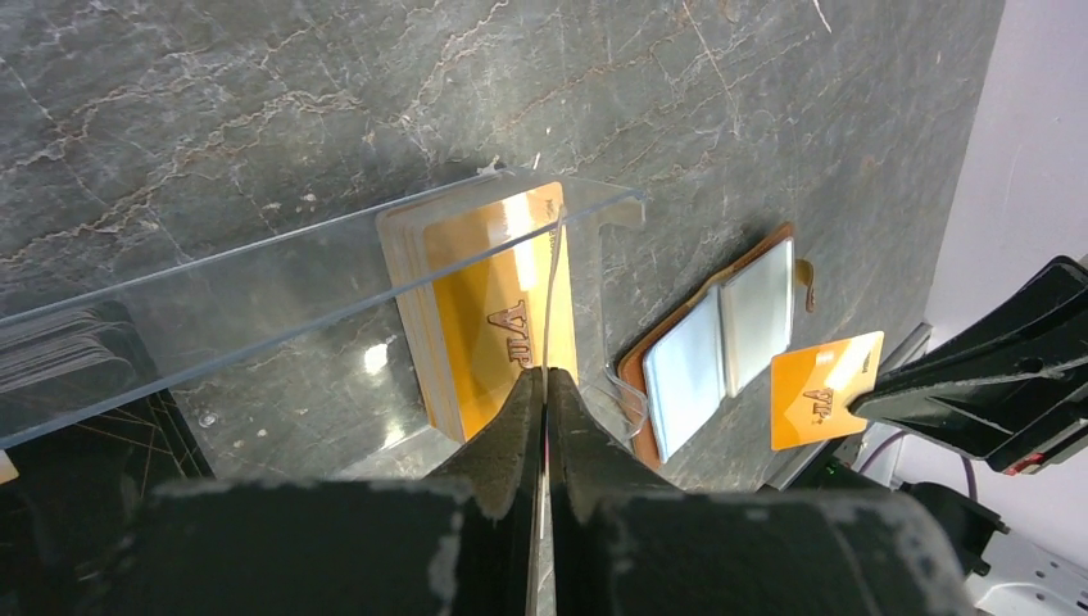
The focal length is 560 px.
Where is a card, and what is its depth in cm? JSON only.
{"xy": [821, 375], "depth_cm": 27.8}
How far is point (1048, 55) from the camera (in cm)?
52.8
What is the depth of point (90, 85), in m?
0.13
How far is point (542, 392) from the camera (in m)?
0.12
